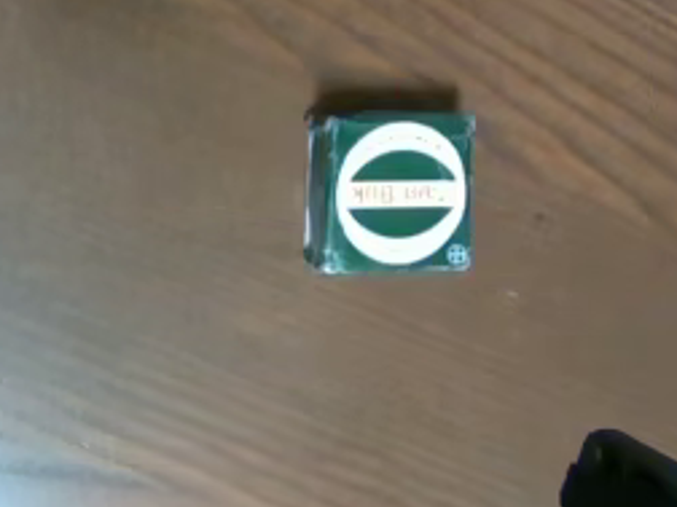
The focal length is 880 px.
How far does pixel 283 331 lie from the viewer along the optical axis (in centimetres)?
37.5

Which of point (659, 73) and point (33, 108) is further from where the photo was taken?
point (659, 73)

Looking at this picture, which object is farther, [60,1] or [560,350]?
[560,350]

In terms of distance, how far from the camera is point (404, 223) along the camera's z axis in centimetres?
36.1

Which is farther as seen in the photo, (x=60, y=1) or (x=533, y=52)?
(x=533, y=52)

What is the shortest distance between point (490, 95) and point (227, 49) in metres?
0.12

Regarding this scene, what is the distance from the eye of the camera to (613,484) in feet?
0.31

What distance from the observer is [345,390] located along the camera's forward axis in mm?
390

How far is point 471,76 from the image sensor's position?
1.285 feet

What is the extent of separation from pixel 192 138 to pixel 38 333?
0.327 feet

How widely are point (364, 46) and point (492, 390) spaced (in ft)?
0.54

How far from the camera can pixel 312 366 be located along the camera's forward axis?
1.254ft

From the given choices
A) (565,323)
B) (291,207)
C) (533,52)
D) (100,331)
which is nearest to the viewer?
(100,331)

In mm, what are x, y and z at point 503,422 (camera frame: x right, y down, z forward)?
(70, 74, 422)

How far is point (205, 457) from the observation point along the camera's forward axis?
36.9 cm

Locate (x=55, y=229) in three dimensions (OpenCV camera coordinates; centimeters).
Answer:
(-11.1, -0.9, 33.1)

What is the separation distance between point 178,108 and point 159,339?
94 millimetres

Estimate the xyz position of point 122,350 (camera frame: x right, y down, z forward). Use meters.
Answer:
(-0.088, 0.040, 0.349)

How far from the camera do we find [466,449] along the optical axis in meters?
0.42

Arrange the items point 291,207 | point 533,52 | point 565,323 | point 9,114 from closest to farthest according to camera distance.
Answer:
1. point 9,114
2. point 291,207
3. point 533,52
4. point 565,323

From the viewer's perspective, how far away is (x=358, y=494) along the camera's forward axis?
39.9 centimetres

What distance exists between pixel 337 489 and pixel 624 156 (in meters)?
0.20

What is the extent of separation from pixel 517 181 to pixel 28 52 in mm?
218
